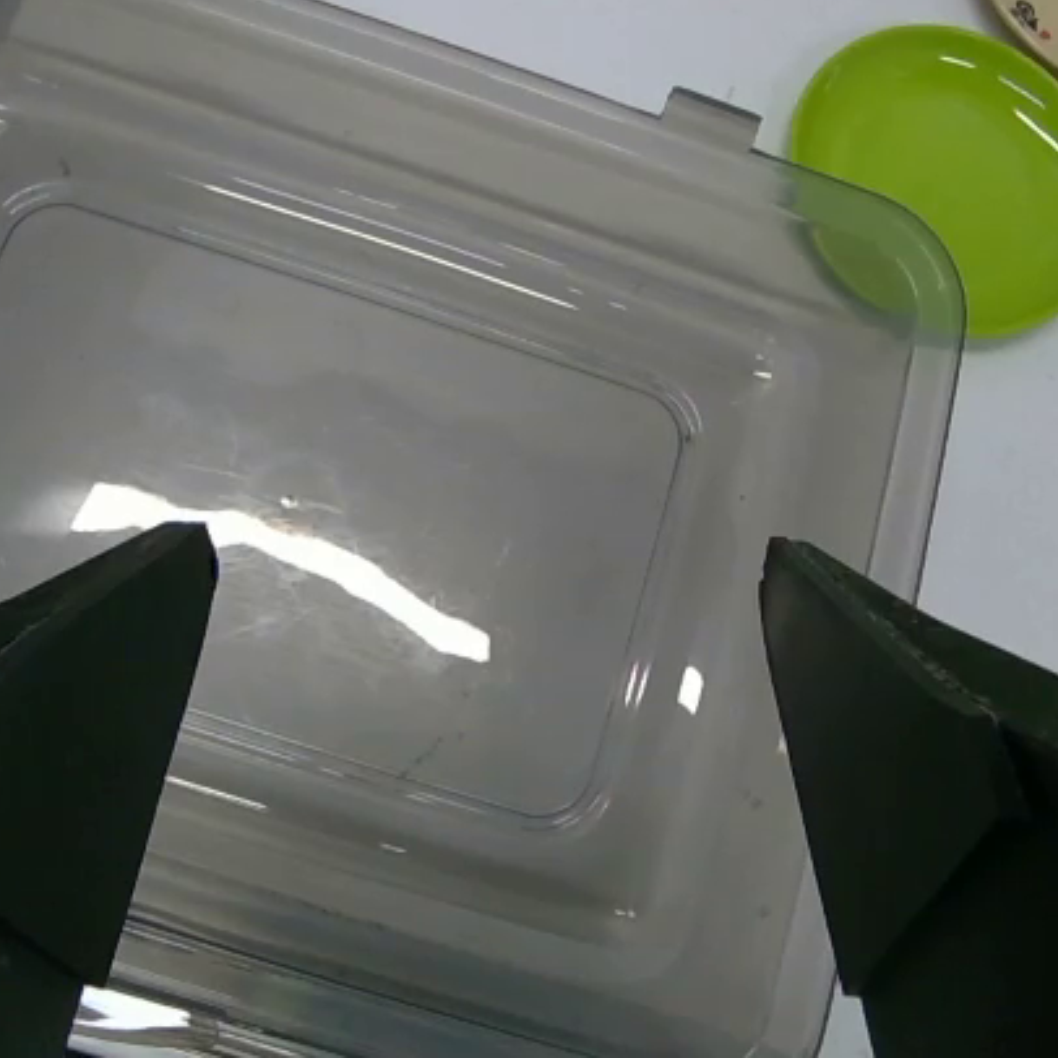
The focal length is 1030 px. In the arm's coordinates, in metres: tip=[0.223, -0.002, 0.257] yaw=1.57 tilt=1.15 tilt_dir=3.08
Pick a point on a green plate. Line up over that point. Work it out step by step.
Green plate: at (934, 118)
Spot straight below the gripper: (419, 656)
Error right in the image ≈ 0.227 m
Error up in the image ≈ 0.244 m
Image right, in the arm's axes = (cos(yaw), sin(yaw)) = (cos(1.57), sin(1.57)) = (0.001, 1.000)
Image up, in the arm's axes = (-sin(yaw), cos(yaw)) = (-1.000, 0.001)
Move = error right * image right + error up * image up = 0.227 * (0.001, 1.000) + 0.244 * (-1.000, 0.001) = (-0.244, 0.227) m
Goal = tip + move = (0.223, -0.002) + (-0.244, 0.227) = (-0.021, 0.225) m
Distance to move = sqrt((-0.244)^2 + 0.227^2) = 0.333 m
Lined up to begin with (within 0.02 m)? 0.333 >= 0.02, so no
